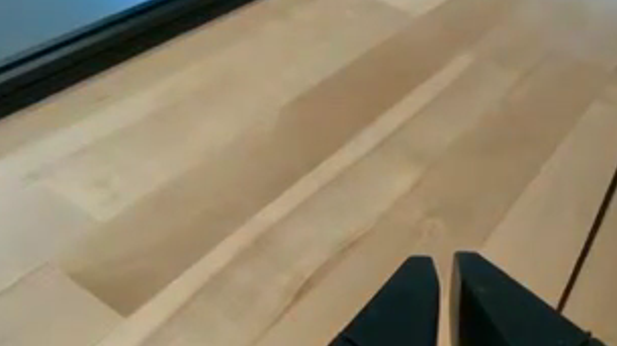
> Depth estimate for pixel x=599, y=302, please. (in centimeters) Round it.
28 cm.
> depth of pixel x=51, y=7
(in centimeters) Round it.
204 cm.
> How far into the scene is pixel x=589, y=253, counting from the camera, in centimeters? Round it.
30 cm.
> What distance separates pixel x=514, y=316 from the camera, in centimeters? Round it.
8 cm.
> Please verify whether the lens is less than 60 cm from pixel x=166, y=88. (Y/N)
Y.
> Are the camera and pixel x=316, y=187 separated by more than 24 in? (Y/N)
N.
